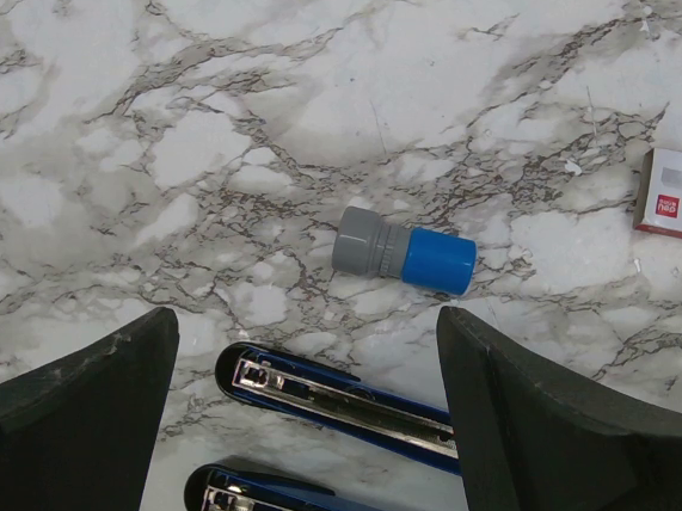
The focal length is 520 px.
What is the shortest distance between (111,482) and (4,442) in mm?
40

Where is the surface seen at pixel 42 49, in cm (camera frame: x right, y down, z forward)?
(-18.4, -12.7, 31.3)

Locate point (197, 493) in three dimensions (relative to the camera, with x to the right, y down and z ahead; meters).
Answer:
(-0.065, 0.108, 0.234)

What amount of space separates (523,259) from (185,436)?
19.4 cm

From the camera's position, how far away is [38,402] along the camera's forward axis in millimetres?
80

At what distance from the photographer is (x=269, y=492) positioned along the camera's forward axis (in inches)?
9.12

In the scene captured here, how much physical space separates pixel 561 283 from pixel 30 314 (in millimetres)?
285

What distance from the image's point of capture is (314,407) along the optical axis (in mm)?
234

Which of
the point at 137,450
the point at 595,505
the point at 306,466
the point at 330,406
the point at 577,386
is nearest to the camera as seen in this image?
the point at 595,505

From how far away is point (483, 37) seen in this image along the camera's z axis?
11.01 inches

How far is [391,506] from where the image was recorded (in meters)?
0.248

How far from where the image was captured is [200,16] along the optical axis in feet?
0.994

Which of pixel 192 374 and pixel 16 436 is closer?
pixel 16 436

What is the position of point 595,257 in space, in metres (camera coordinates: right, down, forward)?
(0.125, 0.001, 0.254)

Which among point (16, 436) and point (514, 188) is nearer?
point (16, 436)

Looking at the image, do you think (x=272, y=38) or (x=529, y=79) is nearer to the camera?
(x=529, y=79)

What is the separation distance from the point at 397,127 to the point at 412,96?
0.019 m

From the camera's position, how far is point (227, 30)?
299mm

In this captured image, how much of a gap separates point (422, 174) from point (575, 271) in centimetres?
9.0

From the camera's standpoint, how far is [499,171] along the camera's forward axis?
267 millimetres

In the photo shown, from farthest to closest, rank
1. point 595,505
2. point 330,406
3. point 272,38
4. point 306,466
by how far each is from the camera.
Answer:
point 272,38
point 306,466
point 330,406
point 595,505

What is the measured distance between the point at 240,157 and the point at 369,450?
0.169 meters

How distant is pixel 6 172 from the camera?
302 mm
